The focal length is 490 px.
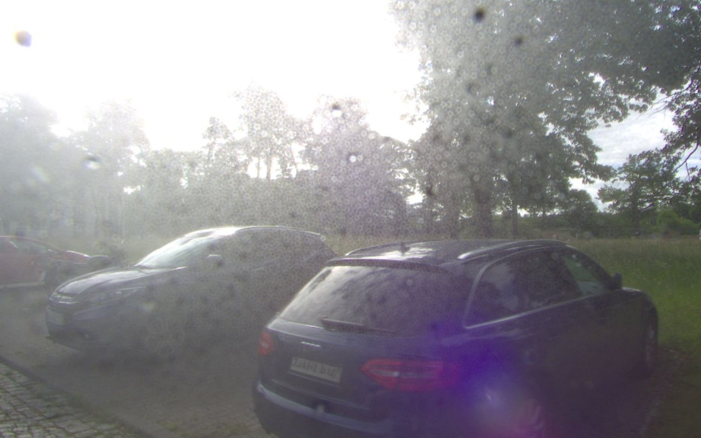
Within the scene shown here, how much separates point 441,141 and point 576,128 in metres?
8.24

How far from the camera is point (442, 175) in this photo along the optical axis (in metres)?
28.8

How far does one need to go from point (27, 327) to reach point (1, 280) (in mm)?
6666

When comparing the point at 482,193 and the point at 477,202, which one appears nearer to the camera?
the point at 482,193

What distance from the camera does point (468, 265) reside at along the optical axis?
9.30 ft

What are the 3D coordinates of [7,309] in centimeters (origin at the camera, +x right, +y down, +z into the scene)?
(-675, 174, 1025)

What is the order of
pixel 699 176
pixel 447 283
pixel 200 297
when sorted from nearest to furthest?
pixel 447 283, pixel 200 297, pixel 699 176

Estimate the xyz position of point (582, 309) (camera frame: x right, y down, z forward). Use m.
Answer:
(1.70, 0.64, 3.43)

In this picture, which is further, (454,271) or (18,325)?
(18,325)

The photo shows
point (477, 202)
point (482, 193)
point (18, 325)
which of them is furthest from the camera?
point (477, 202)

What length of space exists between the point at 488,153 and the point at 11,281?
2223 cm

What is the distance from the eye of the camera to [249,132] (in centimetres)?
5830

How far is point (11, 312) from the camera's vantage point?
32.6 feet

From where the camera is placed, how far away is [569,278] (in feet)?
11.8

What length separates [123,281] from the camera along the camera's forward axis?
5896mm

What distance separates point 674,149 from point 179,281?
1712 cm

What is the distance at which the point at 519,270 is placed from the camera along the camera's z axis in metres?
3.21

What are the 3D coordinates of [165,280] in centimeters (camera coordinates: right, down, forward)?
(-223, 72, 613)

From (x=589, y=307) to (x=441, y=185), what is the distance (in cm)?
2150

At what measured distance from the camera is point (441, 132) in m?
24.7

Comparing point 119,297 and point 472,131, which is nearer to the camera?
point 119,297

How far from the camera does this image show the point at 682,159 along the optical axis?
1649 cm

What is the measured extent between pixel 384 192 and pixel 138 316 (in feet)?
193
